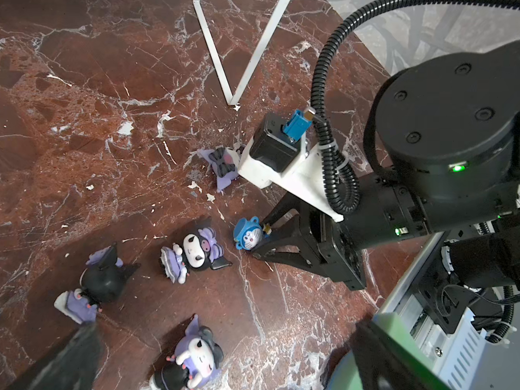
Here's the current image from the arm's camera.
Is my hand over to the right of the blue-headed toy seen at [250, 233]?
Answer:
No.
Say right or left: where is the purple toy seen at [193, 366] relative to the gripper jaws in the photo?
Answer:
left
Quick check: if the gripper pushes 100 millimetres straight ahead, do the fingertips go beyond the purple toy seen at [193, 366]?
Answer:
Yes.
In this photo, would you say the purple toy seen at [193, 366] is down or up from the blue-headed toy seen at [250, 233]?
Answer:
down
